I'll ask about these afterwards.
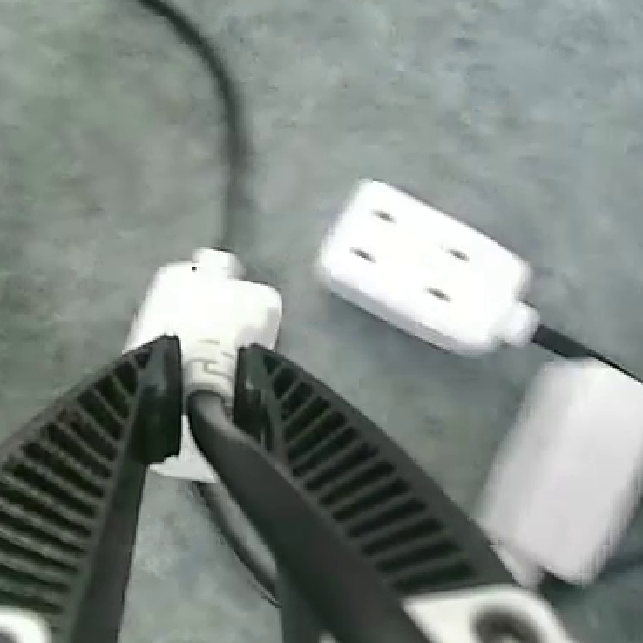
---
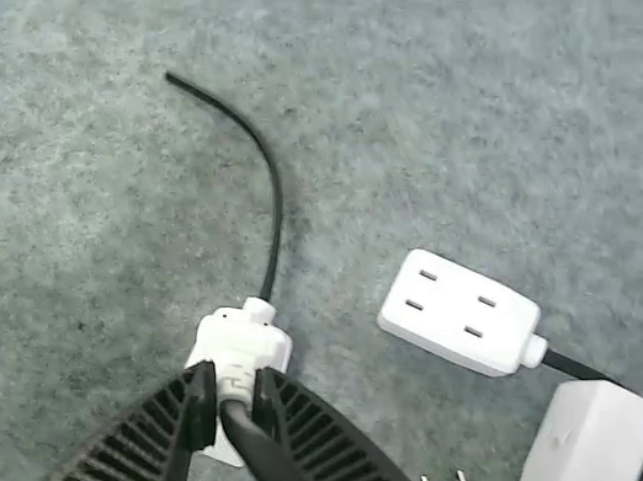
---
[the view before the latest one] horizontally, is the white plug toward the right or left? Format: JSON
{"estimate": "left"}
